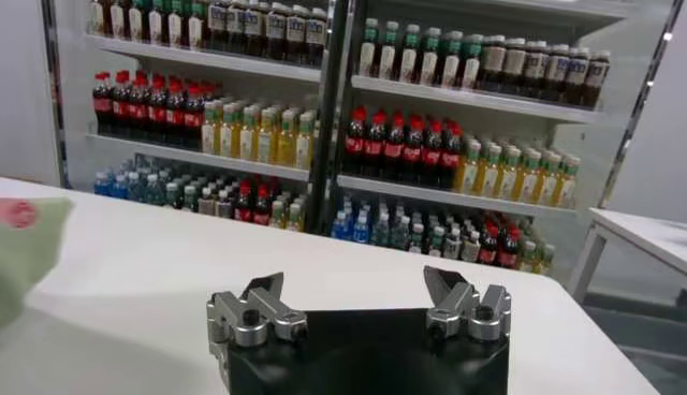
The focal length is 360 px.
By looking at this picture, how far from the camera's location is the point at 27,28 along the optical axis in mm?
1878

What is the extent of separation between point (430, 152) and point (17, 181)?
1.124 meters

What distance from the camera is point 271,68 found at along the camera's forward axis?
1.263 m

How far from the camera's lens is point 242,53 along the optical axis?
129.3 centimetres

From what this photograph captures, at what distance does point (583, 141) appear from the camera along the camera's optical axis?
4.287 feet

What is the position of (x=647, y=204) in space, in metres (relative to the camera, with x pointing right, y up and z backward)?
(1.594, -0.014, -1.872)

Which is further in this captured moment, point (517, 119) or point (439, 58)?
point (517, 119)

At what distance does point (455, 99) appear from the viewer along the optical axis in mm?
1225

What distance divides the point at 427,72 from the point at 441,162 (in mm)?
322

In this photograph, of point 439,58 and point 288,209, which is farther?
point 288,209

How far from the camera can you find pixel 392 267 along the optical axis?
56.2cm

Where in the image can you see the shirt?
(22,252)

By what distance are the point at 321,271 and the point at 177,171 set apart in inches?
50.81

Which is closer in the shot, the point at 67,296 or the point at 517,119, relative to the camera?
the point at 67,296

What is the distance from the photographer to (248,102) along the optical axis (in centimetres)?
145.4

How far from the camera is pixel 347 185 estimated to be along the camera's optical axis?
1.308 meters

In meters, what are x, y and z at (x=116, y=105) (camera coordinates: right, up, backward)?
(-0.877, 0.364, -1.340)

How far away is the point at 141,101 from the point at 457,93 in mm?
1163
